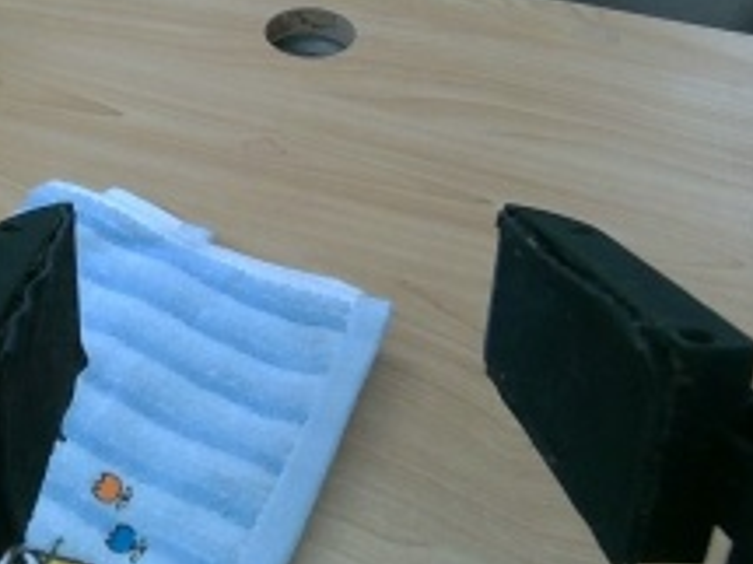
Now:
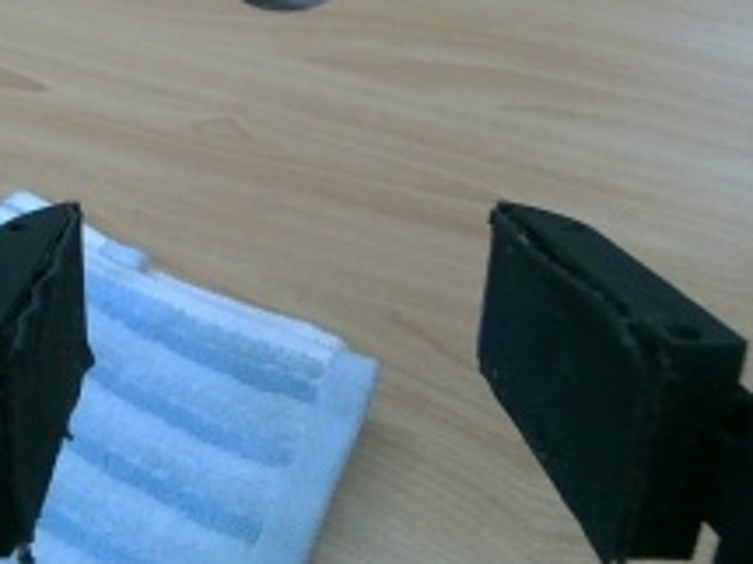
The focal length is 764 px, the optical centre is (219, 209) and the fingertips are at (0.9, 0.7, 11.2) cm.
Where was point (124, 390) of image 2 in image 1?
[203, 327]
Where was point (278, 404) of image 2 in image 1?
[317, 334]
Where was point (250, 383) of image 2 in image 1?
[295, 321]
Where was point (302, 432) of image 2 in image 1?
[336, 352]
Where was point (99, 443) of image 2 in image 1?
[184, 362]
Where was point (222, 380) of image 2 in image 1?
[274, 320]
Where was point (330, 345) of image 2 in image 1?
[355, 293]
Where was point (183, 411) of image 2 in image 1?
[247, 341]
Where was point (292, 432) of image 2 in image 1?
[328, 352]
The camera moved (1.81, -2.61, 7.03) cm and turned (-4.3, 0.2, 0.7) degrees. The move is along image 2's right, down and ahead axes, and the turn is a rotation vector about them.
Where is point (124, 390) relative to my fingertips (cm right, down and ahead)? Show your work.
In image 1: (203, 327)
Lens distortion: small
Without the rotation = (203, 327) rotated by (4.3, -0.2, -0.7) degrees = (202, 269)
Parallax in y = 269 - 390 = -121 px
Pixels from centre = 269 - 209 = 60 px
Depth = (focal length * move down - pixels from centre * move ahead) / parallax = (764 * (-2.61) - 60 * 7.03) / (-121) = (-1994.04 - 421.8) / (-121) = -2415.84 / (-121) = 20.0 cm
Right of the camera = (x - centre x) * depth / focal length = (124 - 219) * 20.0 / 764 = -2.5 cm
Down from the camera = (y - centre y) * depth / focal length = (390 - 209) * 20.0 / 764 = 4.7 cm
From the fingertips = (right, down, depth) - fingertips = (-2.5, 4.7, 20.0) - (0.9, 0.7, 11.2) = (-3.4, 4.0, 8.8) cm
Between the fingers? no
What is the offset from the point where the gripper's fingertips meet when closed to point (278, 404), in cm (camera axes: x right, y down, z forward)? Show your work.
In image 1: (317, 334)
Lens distortion: small
Without the rotation = (317, 334) rotated by (4.3, -0.2, -0.7) degrees = (315, 275)
Parallax in y = 275 - 404 = -129 px
Pixels from centre = 275 - 209 = 66 px
Depth = (focal length * move down - pixels from centre * move ahead) / parallax = (764 * (-2.61) - 66 * 7.03) / (-129) = (-1994.04 - 463.98) / (-129) = -2458.02 / (-129) = 19.1 cm
Right of the camera = (x - centre x) * depth / focal length = (278 - 219) * 19.1 / 764 = 1.5 cm
Down from the camera = (y - centre y) * depth / focal length = (404 - 209) * 19.1 / 764 = 4.9 cm
From the fingertips = (right, down, depth) - fingertips = (1.5, 4.9, 19.1) - (0.9, 0.7, 11.2) = (0.6, 4.2, 7.9) cm
Between the fingers? no
